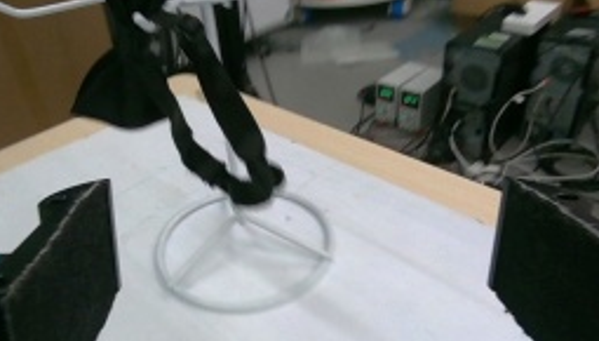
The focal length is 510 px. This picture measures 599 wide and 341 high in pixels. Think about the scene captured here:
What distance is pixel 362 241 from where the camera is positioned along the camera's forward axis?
395 millimetres

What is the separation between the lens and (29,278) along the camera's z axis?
64 mm

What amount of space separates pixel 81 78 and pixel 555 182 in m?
1.68

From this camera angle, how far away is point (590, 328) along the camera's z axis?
0.08 metres

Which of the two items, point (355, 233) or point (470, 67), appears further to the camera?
point (470, 67)

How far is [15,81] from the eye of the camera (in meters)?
1.77

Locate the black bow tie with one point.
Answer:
[142,19]

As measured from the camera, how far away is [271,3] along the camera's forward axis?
2.49 meters

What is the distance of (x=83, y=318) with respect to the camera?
0.262 feet

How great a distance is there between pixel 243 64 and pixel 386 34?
155.4cm

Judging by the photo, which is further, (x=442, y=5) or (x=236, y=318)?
(x=442, y=5)

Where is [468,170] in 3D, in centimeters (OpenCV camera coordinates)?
(50.5, 0.2, 159.3)

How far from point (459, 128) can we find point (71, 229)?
165.7 cm

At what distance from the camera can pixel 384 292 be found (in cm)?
35.0

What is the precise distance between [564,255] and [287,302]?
0.27m

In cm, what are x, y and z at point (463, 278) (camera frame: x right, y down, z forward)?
(11.2, 7.4, 35.9)

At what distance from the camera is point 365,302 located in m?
0.34

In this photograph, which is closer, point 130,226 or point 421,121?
point 130,226
